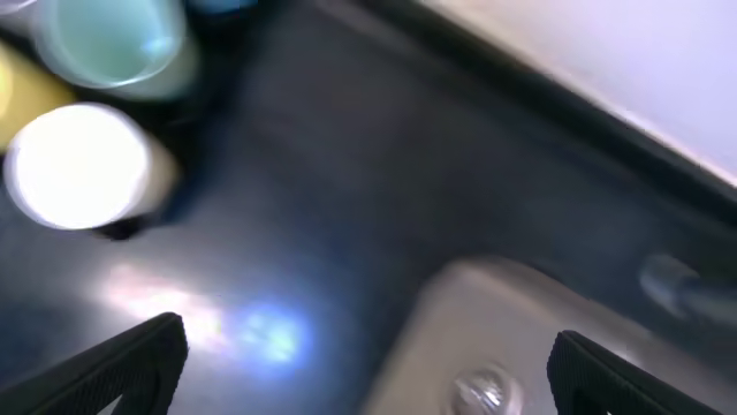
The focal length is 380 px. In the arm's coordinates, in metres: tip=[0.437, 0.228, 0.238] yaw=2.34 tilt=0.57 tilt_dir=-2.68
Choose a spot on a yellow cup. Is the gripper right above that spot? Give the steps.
Yellow cup: pixel (35, 93)
Going straight down, the gripper lands at: (339, 230)
Error right in the picture ≈ -0.185 m
Error up in the picture ≈ 0.092 m
Picture right, in the arm's axes = (cos(yaw), sin(yaw)) = (cos(2.34), sin(2.34)) = (-0.696, 0.718)
Picture up, in the arm's axes = (-sin(yaw), cos(yaw)) = (-0.718, -0.696)
Move = error right * picture right + error up * picture up = -0.185 * (-0.696, 0.718) + 0.092 * (-0.718, -0.696) = (0.063, -0.197) m
Goal = tip + move = (0.437, 0.228) + (0.063, -0.197) = (0.500, 0.031) m
Length of the move = sqrt(0.063^2 + (-0.197)^2) = 0.207 m
Lined up (within 0.02 m)? 0.207 >= 0.02, so no
